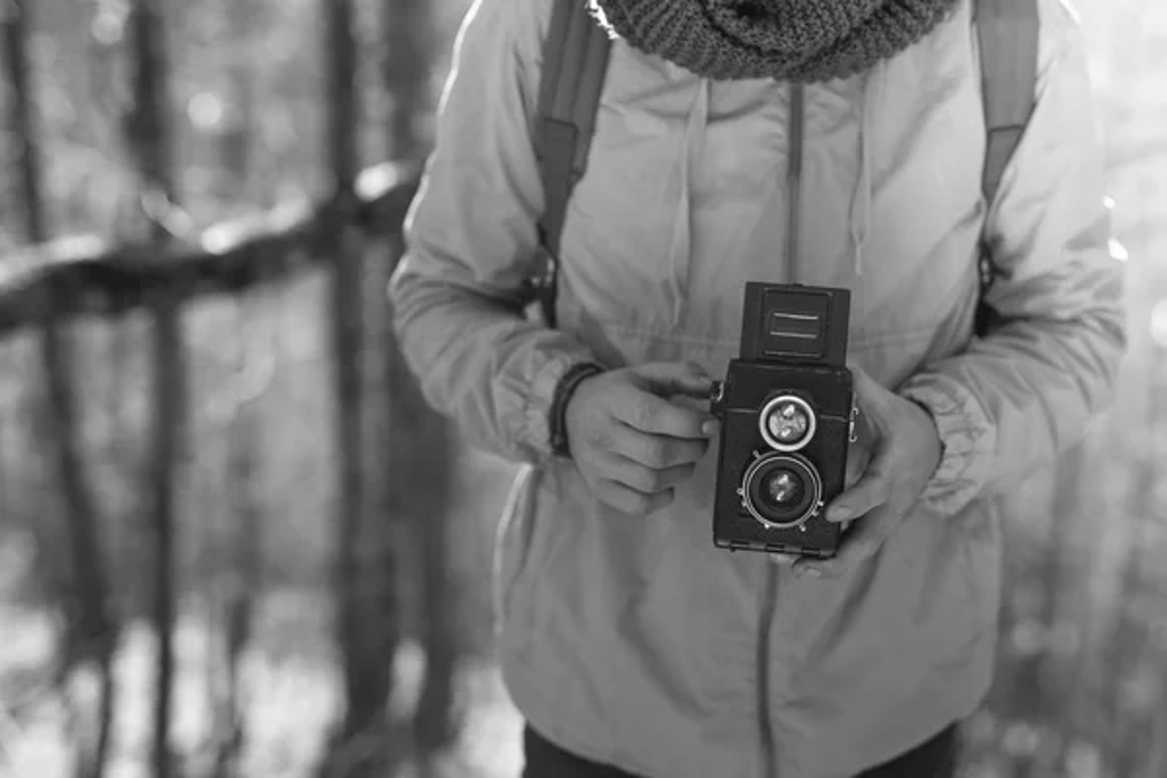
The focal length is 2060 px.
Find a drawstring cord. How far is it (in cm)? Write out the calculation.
Location: (687, 201)
Edge pixels: (673, 327), (703, 78)
Size in pixels = sqrt((703 - 673)^2 + (327 - 78)^2) = 251 px
Physical size ≈ 18.4 cm
Distance = focal length * physical size / size in pixels = 2060 * 18.4 / 251 = 151.0 cm
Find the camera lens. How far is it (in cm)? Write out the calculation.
Location: (782, 491)
Edge pixels: (742, 491), (821, 489)
Size in pixels = sqrt((821 - 742)^2 + (491 - 489)^2) = 79 px
Physical size ≈ 5.4 cm
Distance = focal length * physical size / size in pixels = 2060 * 5.4 / 79 = 140.8 cm
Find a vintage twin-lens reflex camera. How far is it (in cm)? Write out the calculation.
Location: (784, 423)
Edge pixels: (771, 551), (800, 286)
Size in pixels = sqrt((800 - 771)^2 + (551 - 286)^2) = 267 px
Physical size ≈ 18.0 cm
Distance = focal length * physical size / size in pixels = 2060 * 18.0 / 267 = 138.9 cm
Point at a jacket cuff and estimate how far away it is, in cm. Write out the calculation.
Location: (955, 440)
Edge pixels: (942, 374), (963, 506)
Size in pixels = sqrt((963 - 942)^2 + (506 - 374)^2) = 134 px
Physical size ≈ 9.7 cm
Distance = focal length * physical size / size in pixels = 2060 * 9.7 / 134 = 149.1 cm
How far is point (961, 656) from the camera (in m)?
1.59
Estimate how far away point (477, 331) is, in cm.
157.2
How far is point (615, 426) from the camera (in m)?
1.44
